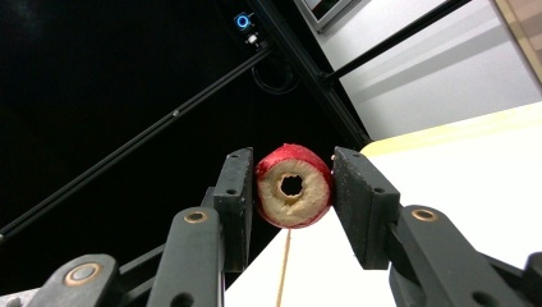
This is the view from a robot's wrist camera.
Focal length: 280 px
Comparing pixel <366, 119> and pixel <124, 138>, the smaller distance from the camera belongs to pixel <124, 138>.
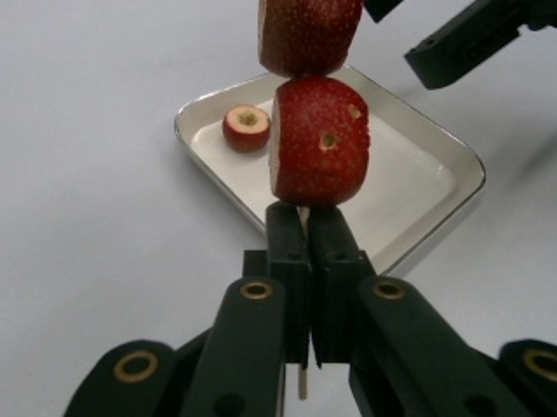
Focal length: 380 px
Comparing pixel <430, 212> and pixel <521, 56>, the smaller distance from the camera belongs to pixel <430, 212>.
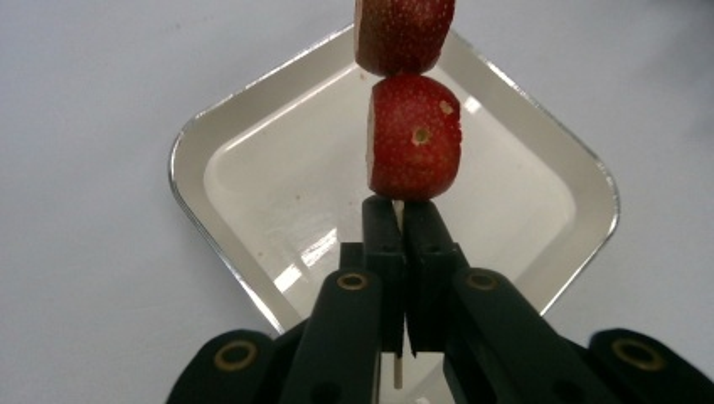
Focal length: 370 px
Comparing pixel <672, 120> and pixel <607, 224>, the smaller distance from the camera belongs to pixel <607, 224>.
